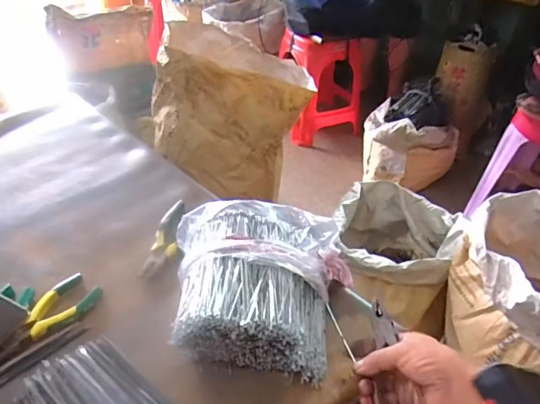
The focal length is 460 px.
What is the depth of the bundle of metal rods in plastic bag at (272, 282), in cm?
55.4
